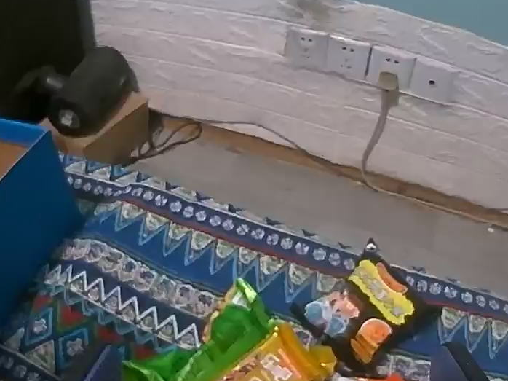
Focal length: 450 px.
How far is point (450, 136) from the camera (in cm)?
86.9
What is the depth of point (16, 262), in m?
0.348
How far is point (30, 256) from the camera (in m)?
0.366
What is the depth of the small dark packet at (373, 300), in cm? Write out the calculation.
Physical size ≈ 8.3 cm
Edge pixels: (327, 344), (400, 276)
Apparent size = √((400 - 327)² + (344 - 276)²) = 100 px
Depth = focal length · physical size / apparent size = 450 · 8.3 / 100 = 37.4 cm
